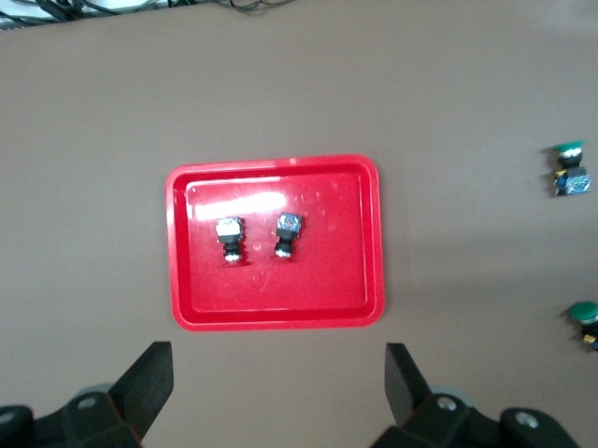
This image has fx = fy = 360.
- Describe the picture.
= A red tray holding two small parts with dark bodies and shiny ends sits on a grey-beige surface, with two green-topped parts at the right and black gripper jaws at the bottom.
- Give me the range from the camera to the red tray at <341, 266>. [inches] A rough figure will do. Leave out the unit.
= 23
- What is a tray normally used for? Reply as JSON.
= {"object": "tray", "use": "holding or carrying items"}
- need distance the red tray at <341, 266> to point <484, 237>
[inches] A rough figure will do. Leave out the unit.
= 9
- What's farther from the viewpoint: point <484, 237> or point <394, 375>?
= point <484, 237>
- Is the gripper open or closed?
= Open, jaws apart
